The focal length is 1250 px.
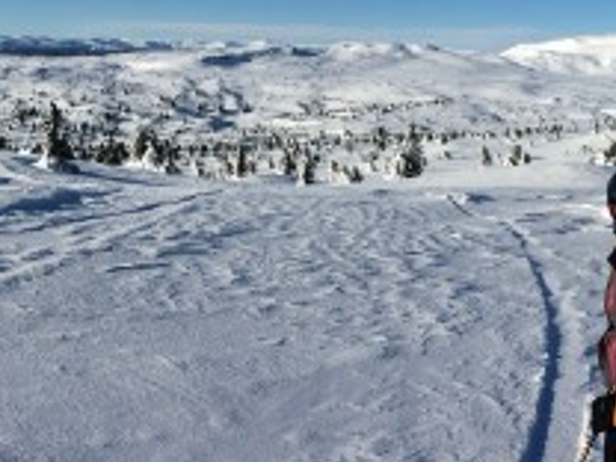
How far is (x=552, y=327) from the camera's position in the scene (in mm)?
11412

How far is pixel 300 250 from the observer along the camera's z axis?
16.6 m

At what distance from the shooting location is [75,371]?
375 inches

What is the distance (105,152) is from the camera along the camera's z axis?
70.5 metres

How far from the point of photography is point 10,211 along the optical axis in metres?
20.0

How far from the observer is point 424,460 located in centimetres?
731

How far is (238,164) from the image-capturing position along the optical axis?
5407cm

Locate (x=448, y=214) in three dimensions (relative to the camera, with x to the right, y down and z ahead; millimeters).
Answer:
(2609, -287, 22543)

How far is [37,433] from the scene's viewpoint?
7.93m

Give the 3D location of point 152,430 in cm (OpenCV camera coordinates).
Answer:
(-82, 119, 804)

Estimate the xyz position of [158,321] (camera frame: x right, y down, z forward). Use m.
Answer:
(-1.13, 0.77, 11.54)

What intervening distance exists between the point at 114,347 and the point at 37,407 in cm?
186

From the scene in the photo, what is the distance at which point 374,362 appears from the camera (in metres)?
9.97
